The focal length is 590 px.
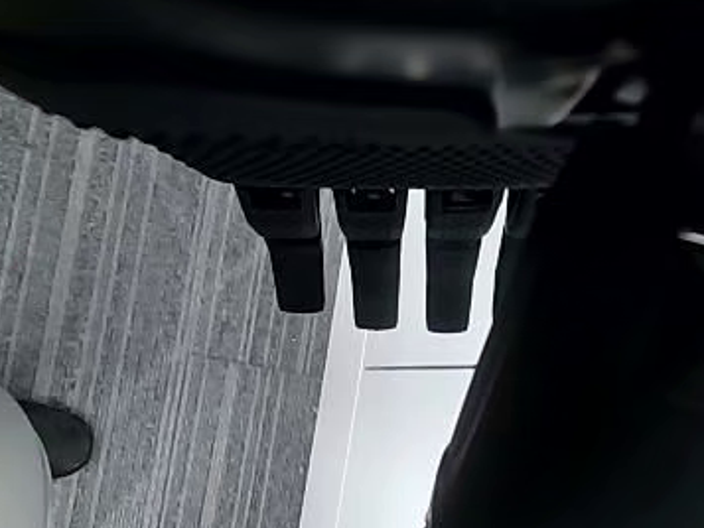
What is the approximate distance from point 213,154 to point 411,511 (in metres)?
0.450

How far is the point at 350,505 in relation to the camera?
54.9 centimetres

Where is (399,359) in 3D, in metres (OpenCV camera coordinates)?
(0.045, 0.089, 0.540)

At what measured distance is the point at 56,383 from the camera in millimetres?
562

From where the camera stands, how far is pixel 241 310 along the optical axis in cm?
65.0

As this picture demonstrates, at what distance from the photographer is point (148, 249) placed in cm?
62.1

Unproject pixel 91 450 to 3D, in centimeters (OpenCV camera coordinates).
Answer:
(-24.7, 17.8, 56.3)

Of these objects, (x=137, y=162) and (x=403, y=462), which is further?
(x=137, y=162)

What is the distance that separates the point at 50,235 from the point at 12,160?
7.1cm

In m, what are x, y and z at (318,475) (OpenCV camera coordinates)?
(-0.037, 0.232, 0.623)

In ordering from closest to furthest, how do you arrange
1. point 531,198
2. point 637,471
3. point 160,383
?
point 637,471, point 531,198, point 160,383

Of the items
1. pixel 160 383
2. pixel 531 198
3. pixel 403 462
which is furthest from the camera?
pixel 160 383

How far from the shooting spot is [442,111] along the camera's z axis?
56 mm

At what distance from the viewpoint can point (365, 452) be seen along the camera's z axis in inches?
21.69

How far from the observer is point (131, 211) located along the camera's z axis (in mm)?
619

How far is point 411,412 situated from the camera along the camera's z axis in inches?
19.68

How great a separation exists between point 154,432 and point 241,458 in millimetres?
93

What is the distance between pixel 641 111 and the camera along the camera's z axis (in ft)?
0.160

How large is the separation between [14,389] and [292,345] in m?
0.266

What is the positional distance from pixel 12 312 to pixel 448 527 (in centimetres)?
59.5

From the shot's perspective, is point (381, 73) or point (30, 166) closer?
point (381, 73)

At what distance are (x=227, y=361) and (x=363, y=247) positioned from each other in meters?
0.521

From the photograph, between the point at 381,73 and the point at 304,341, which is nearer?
the point at 381,73
